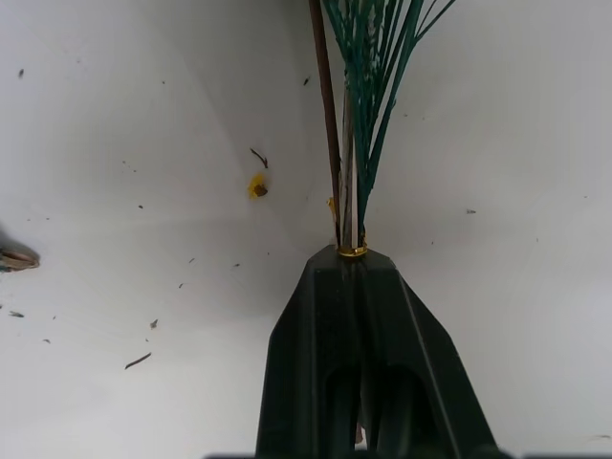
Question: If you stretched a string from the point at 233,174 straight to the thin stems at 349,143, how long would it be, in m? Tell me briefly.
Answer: 0.03 m or so.

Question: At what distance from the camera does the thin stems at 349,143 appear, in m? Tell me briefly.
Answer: 0.09 m.

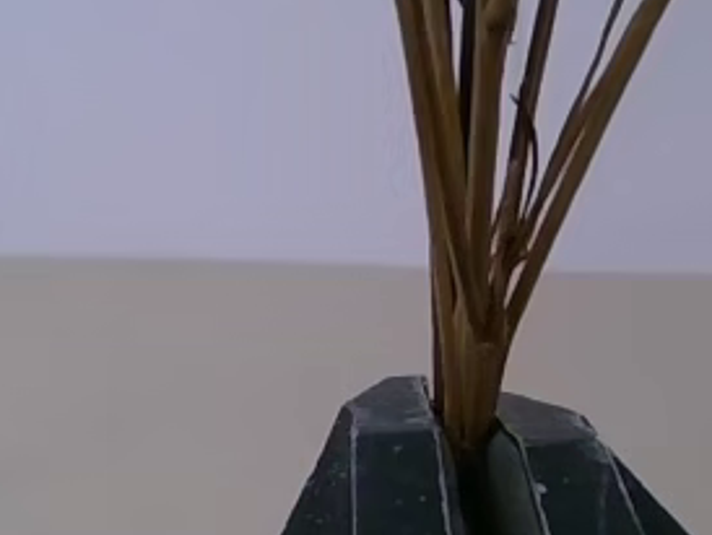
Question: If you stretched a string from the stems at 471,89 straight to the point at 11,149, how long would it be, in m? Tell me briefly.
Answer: 0.69 m or so.

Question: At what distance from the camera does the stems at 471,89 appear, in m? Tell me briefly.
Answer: 0.08 m.

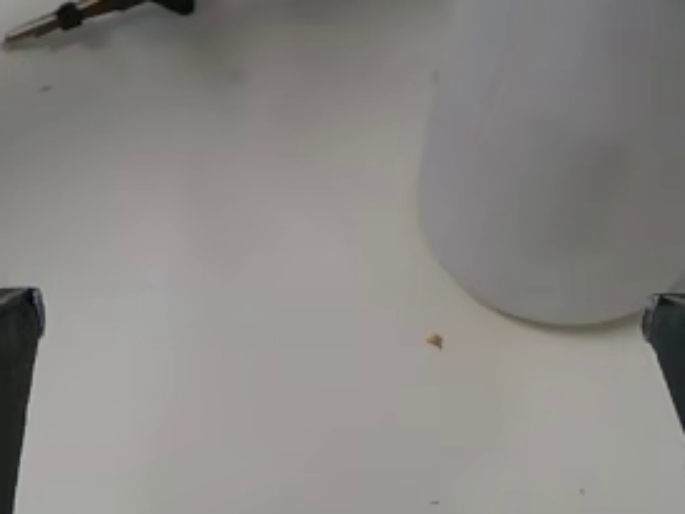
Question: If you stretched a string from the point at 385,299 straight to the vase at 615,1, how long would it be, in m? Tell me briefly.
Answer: 0.11 m or so.

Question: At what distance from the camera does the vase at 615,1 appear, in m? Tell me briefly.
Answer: 0.22 m.

